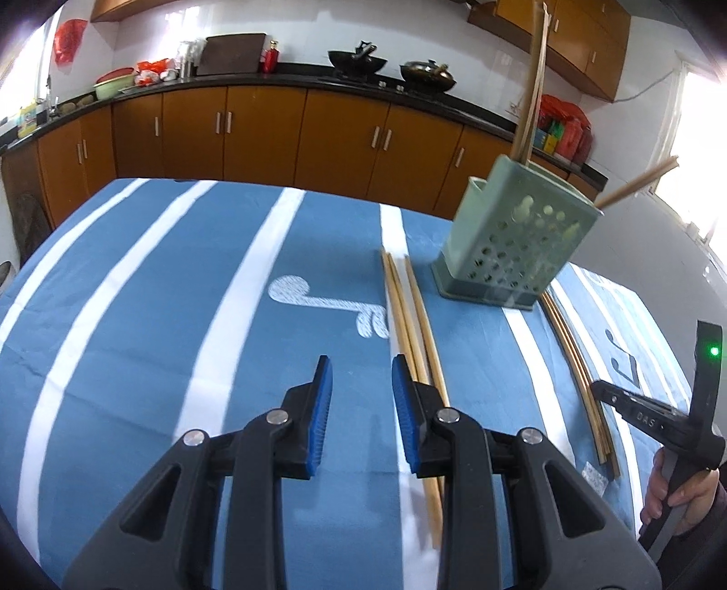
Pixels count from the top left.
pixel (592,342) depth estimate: 0.278 m
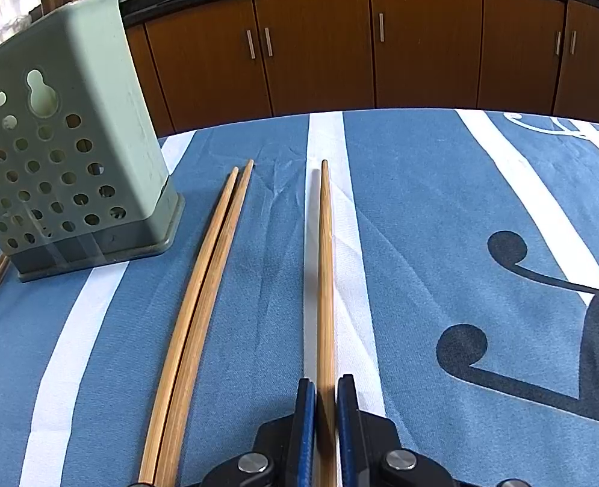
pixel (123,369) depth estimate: 0.147 m
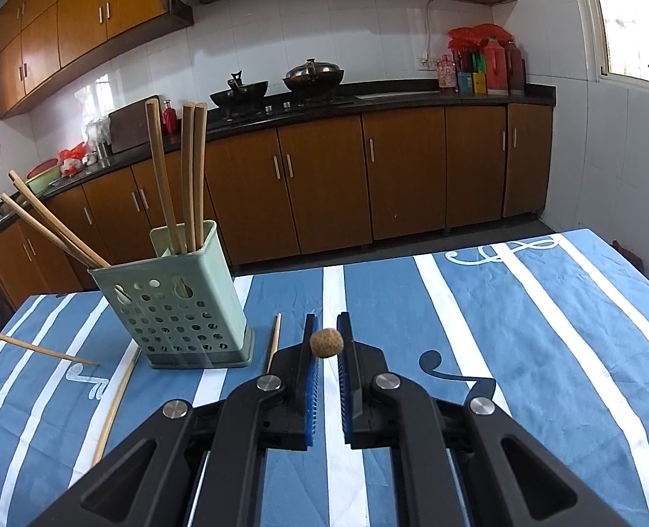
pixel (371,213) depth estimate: 1.518 m
